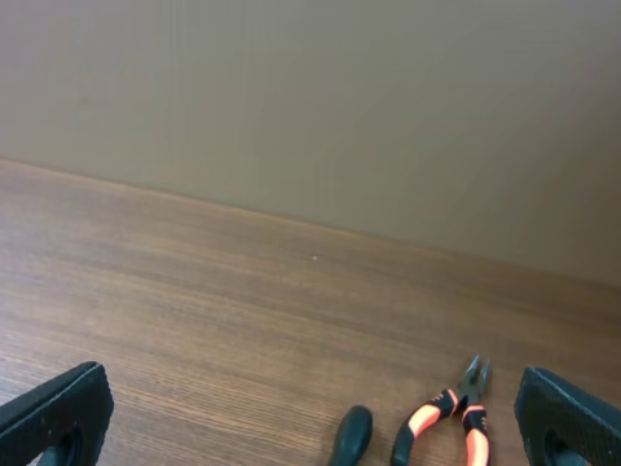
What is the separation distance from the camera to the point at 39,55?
0.61 m

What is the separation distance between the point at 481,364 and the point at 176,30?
0.55 metres

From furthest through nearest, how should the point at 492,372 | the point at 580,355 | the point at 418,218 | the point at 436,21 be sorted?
1. the point at 418,218
2. the point at 436,21
3. the point at 580,355
4. the point at 492,372

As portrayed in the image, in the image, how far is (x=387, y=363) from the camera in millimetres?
388

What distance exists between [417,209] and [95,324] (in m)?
0.44

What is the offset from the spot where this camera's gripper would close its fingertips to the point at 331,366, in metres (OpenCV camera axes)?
(0.019, 0.084, 0.276)

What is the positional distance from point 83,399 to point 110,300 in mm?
355

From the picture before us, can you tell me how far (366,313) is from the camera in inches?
17.85

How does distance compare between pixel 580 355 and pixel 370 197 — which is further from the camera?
pixel 370 197

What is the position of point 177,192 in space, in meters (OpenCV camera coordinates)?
(-0.209, -0.064, 0.664)

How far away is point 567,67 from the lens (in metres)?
0.51

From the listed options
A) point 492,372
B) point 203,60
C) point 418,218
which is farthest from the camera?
point 418,218

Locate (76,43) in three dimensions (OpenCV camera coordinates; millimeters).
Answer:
(-331, -269, 591)

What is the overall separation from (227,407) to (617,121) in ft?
1.85

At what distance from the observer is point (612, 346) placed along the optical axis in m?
0.47

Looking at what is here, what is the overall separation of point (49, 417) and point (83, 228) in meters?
0.51

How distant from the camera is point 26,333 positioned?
350mm

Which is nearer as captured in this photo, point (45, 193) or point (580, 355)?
point (580, 355)

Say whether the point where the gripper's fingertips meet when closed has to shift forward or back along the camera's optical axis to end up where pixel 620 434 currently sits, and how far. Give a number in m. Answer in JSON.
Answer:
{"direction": "back", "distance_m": 0.030}

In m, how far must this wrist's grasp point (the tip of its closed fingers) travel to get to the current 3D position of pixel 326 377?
0.28

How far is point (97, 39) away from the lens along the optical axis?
1.918 feet

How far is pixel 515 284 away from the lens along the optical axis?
1.859ft

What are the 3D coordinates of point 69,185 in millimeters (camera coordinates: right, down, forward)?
(-362, -71, 629)

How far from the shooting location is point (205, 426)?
0.30m

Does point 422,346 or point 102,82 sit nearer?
point 422,346

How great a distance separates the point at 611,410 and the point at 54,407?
9.8 cm

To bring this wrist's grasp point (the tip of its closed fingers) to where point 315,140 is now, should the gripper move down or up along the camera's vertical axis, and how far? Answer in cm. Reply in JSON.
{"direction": "up", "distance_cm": 16.5}
